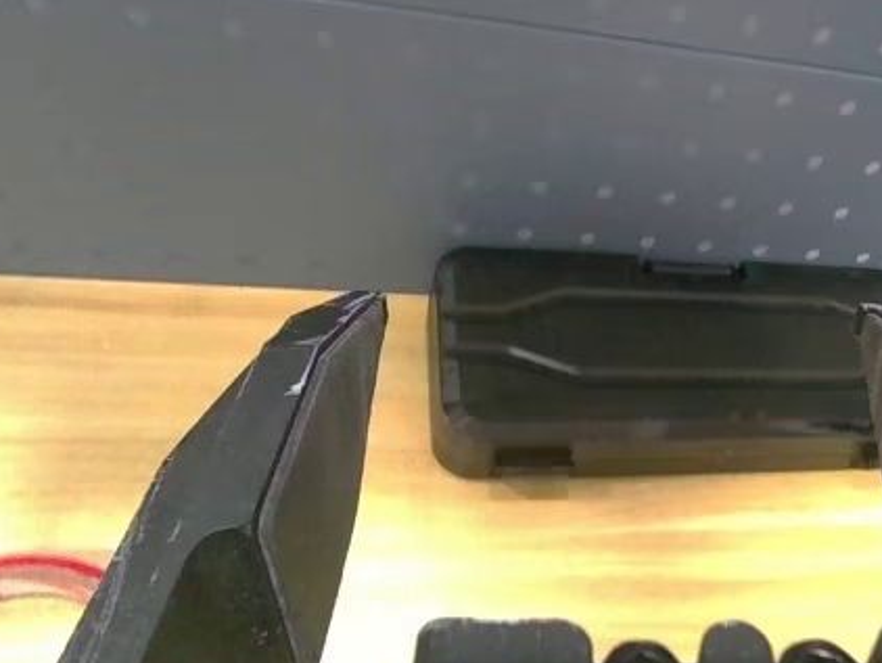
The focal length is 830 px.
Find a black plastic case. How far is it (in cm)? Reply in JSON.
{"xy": [661, 362], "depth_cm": 28.1}
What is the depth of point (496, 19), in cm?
23.9
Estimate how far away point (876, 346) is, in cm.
12.0
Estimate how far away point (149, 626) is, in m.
0.06
